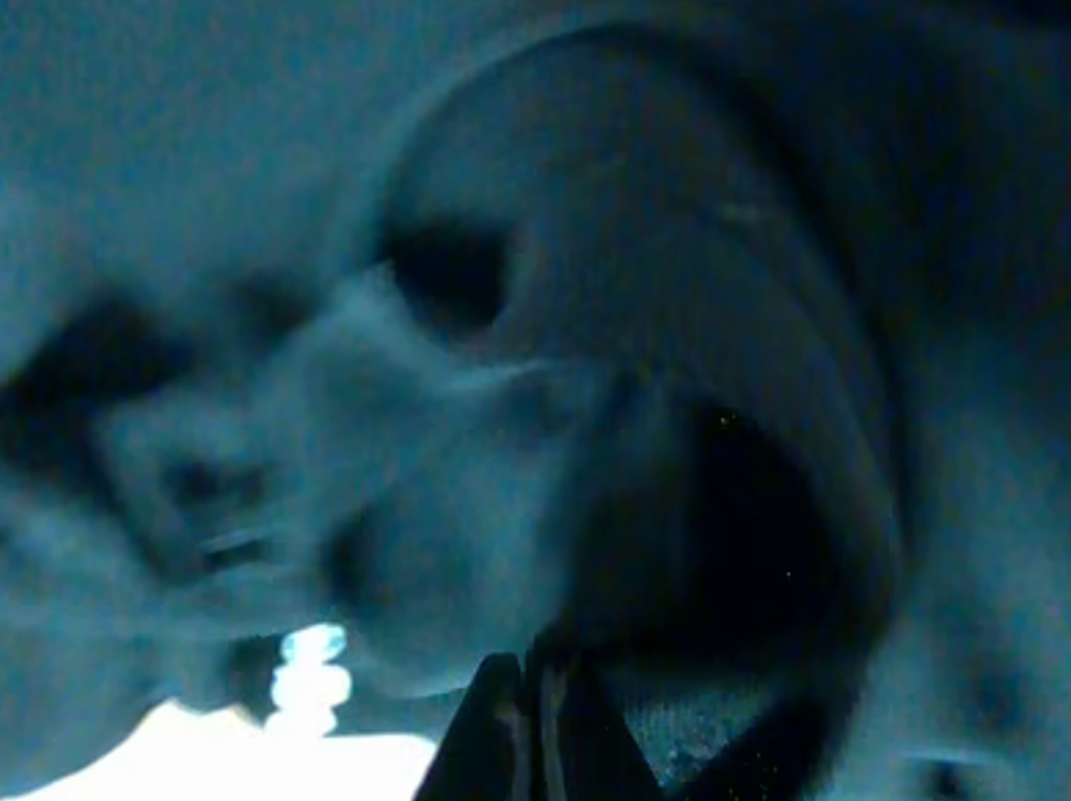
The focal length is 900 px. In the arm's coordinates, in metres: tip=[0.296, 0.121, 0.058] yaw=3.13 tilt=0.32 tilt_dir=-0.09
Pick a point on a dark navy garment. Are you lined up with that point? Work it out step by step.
Dark navy garment: at (741, 287)
Spot straight below the gripper: (627, 501)
Error right in the image ≈ 0.016 m
Error up in the image ≈ 0.040 m
Image right, in the arm's axes = (cos(yaw), sin(yaw)) = (cos(3.13), sin(3.13)) = (-1.000, 0.012)
Image up, in the arm's axes = (-sin(yaw), cos(yaw)) = (-0.012, -1.000)
Move = error right * image right + error up * image up = 0.016 * (-1.000, 0.012) + 0.040 * (-0.012, -1.000) = (-0.016, -0.040) m
Goal = tip + move = (0.296, 0.121) + (-0.016, -0.040) = (0.280, 0.081) m
Length of the move = sqrt((-0.016)^2 + (-0.040)^2) = 0.043 m
Lined up (within 0.02 m)? 0.043 >= 0.02, so no
